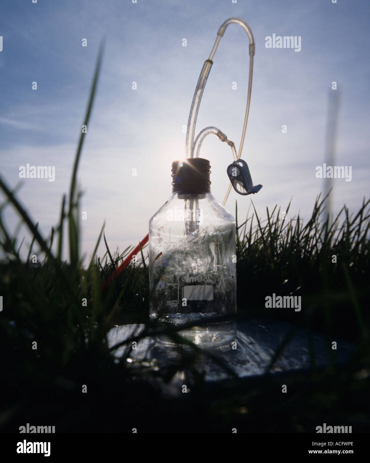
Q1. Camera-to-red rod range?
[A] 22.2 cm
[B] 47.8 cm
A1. [B]

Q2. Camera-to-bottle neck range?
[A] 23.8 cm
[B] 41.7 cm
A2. [B]

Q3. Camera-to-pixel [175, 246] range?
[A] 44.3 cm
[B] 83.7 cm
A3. [A]

